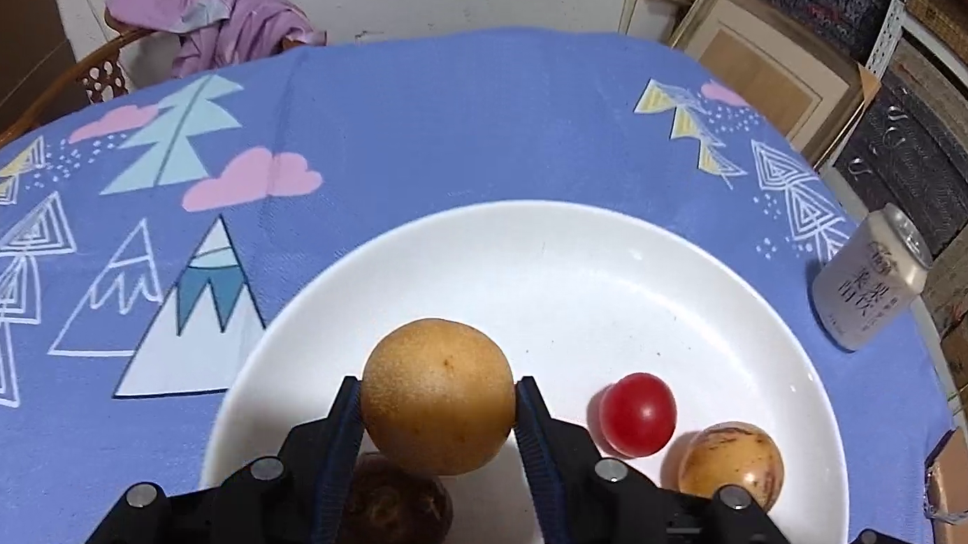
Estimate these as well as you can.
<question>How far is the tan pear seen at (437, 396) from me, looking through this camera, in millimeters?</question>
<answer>103 millimetres</answer>
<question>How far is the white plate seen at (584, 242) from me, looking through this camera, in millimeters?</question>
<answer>189 millimetres</answer>
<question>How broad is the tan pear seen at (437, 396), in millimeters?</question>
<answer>41 millimetres</answer>
